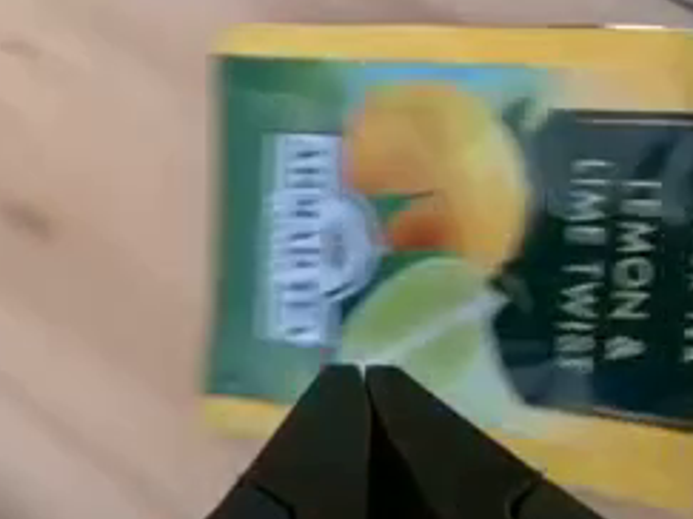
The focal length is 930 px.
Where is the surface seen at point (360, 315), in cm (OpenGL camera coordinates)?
(0.2, -0.8, -14.2)

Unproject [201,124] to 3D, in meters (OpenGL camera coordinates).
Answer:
(-0.024, 0.022, -0.150)

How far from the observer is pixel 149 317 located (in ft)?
0.512

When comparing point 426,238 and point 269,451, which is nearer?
point 269,451

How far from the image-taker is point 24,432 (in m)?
0.165

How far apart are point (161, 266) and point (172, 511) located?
43 millimetres

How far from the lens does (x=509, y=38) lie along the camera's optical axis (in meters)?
0.133

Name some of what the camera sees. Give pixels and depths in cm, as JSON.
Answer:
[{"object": "yellow-green packet", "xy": [471, 260], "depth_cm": 13.7}]

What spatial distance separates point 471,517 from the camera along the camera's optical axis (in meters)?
0.069

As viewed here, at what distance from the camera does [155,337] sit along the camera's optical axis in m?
0.156

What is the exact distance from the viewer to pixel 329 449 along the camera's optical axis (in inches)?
3.20

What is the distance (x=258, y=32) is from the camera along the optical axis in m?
0.143

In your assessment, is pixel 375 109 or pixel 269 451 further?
pixel 375 109

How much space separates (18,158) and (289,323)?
0.058 meters

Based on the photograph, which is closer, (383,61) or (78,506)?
(383,61)

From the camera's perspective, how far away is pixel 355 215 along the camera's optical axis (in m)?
0.140

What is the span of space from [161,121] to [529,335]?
0.068 metres
